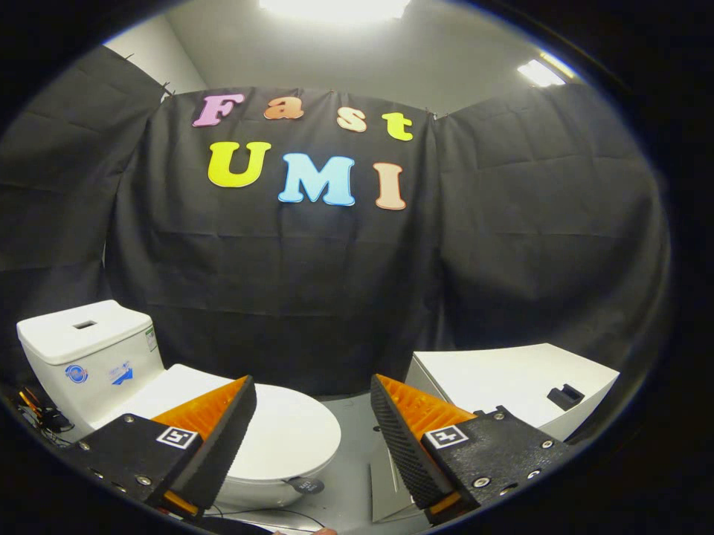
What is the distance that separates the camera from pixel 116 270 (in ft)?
2.372

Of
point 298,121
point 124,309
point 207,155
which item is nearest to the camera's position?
point 124,309

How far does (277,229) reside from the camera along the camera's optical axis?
41.30 inches

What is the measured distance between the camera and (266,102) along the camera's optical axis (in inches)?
42.93

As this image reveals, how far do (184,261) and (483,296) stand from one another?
4.385ft

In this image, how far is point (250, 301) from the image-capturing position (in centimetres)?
99.8

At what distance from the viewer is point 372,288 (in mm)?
1198

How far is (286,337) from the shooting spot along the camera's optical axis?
1.052 m

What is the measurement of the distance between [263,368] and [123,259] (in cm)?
93.2

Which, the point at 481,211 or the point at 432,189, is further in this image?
the point at 432,189

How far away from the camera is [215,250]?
3.141 ft

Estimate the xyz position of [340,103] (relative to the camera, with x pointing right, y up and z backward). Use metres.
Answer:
(-0.052, 1.194, -1.207)

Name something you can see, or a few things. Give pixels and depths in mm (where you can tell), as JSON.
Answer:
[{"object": "ceiling lights", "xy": [334, 7]}, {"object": "floor", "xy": [351, 476]}, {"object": "white cabinet", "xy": [506, 380]}, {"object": "toilet lid", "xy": [291, 434], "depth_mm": 333}]

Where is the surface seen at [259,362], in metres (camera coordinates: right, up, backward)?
(-0.451, -0.526, -1.013)

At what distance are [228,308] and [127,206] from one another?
0.812m

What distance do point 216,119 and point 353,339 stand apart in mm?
1623

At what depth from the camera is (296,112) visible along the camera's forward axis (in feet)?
3.728

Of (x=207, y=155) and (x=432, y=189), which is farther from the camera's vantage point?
(x=432, y=189)
